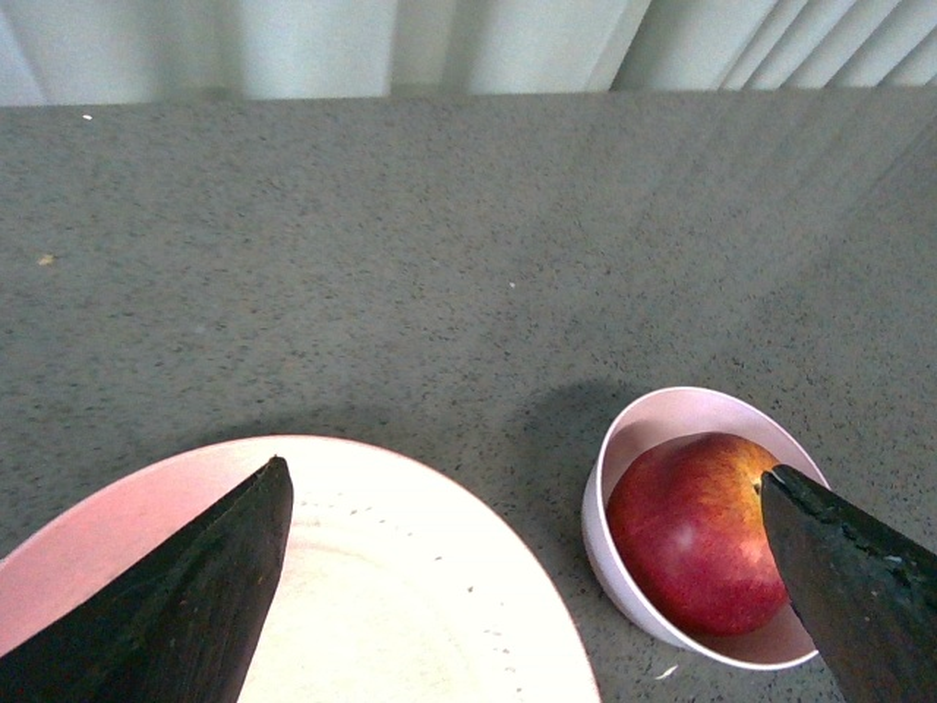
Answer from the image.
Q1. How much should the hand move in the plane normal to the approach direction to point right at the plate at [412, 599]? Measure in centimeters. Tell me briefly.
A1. Move the gripper 3.1 centimeters left and 13.5 centimeters down.

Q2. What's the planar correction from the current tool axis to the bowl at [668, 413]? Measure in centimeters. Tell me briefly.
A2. Go 8.6 centimeters right and 9.1 centimeters down.

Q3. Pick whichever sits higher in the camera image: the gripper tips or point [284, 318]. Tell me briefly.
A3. In the camera image, point [284, 318] appears higher than the gripper tips.

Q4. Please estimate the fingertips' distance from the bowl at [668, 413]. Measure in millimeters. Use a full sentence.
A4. The gap between the jaw tips and the bowl at [668, 413] is about 194 millimeters.

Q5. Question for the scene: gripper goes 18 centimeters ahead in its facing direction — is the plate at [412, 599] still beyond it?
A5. No

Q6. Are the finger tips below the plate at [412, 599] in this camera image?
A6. No.

